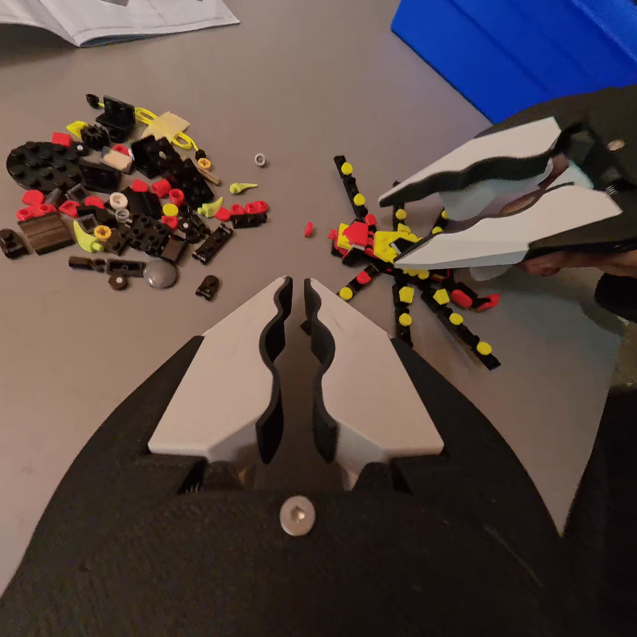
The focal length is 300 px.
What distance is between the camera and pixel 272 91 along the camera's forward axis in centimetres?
23.5

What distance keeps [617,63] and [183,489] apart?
1.451ft

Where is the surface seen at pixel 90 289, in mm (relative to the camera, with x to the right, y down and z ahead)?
(-110, -14, 140)

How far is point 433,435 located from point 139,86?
0.258m

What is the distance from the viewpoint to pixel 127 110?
0.554 ft

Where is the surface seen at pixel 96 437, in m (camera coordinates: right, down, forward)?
(-0.049, 0.026, 0.065)

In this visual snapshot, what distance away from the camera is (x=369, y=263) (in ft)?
0.693

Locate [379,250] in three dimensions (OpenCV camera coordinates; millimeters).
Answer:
(38, -44, 194)

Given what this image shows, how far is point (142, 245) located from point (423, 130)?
0.933 ft

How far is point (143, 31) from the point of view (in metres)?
0.202

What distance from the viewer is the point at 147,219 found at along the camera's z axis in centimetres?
15.2

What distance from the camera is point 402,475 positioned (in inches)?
2.44

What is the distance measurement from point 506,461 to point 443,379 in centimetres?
2.3

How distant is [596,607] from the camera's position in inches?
7.03

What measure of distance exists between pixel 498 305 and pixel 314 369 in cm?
17.0

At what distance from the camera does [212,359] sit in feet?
0.282

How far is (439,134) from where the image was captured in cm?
30.6

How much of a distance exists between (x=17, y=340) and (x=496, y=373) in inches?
10.85
